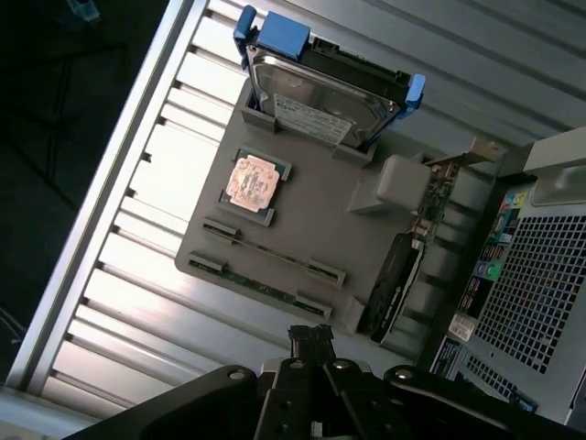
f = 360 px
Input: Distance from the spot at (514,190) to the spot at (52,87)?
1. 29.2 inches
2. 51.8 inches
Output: 2
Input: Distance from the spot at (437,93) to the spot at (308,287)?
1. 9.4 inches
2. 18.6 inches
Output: 1
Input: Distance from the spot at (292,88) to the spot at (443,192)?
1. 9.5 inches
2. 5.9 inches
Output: 2
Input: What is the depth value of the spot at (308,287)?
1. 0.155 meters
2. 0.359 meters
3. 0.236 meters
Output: 2
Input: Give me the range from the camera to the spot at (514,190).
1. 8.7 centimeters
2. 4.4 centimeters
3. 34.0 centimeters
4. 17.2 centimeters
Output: 3
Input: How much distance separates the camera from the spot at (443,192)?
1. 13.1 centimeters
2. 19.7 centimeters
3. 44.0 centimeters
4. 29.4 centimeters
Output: 4
